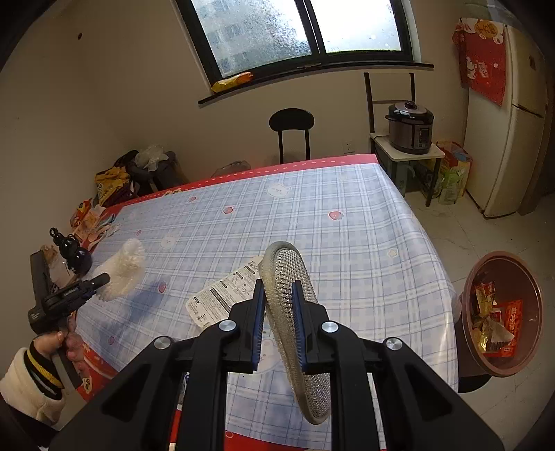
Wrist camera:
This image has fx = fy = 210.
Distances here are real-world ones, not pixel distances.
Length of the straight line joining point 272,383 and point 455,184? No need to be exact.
approx. 62 inches
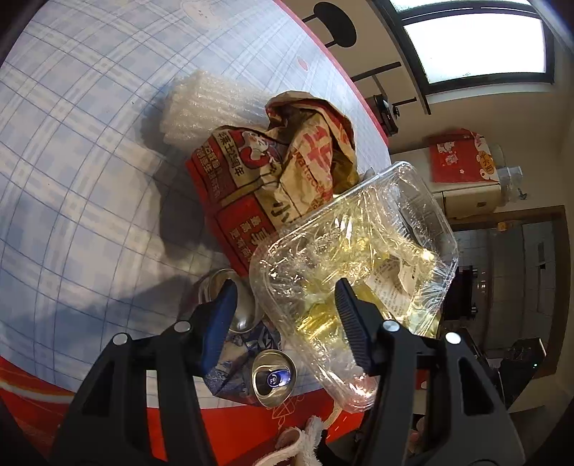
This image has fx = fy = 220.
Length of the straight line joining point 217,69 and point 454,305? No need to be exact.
approx. 157 inches
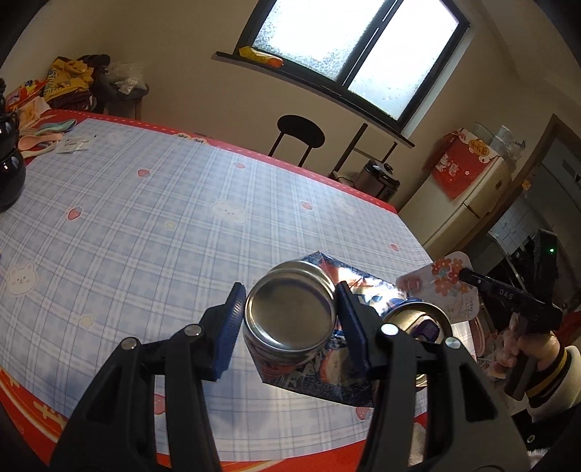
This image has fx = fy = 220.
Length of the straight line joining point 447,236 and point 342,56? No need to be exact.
approx. 63 inches
